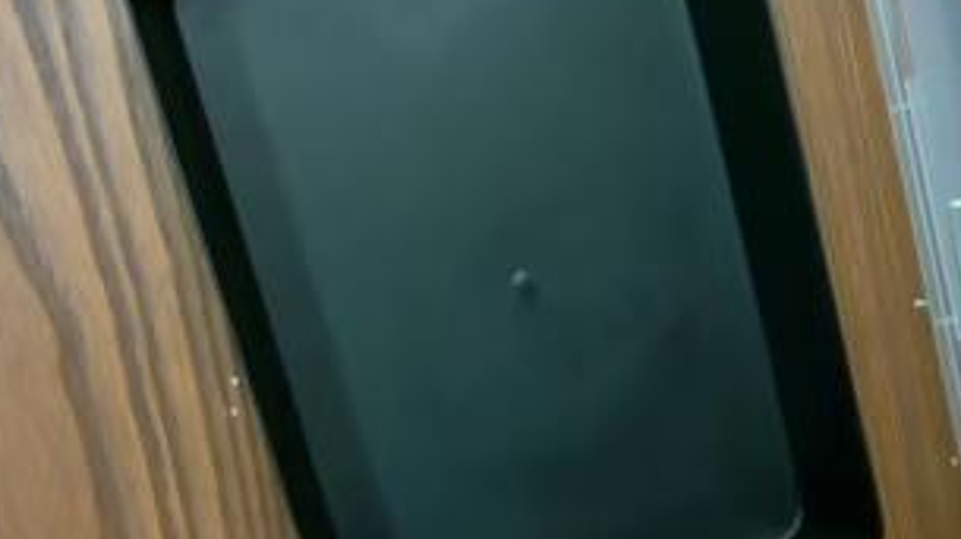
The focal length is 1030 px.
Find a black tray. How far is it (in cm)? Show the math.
Position in the image: (458, 33)
Edge pixels: (242, 344), (801, 170)
Apparent size = sqrt((801 - 242)**2 + (344 - 170)**2) = 585 px
Real size ~ 19.5 cm
Distance = focal length * real size / apparent size = 1030 * 19.5 / 585 = 34.3 cm
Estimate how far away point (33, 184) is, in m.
0.305
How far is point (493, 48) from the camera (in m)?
0.343
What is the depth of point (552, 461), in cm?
36.0
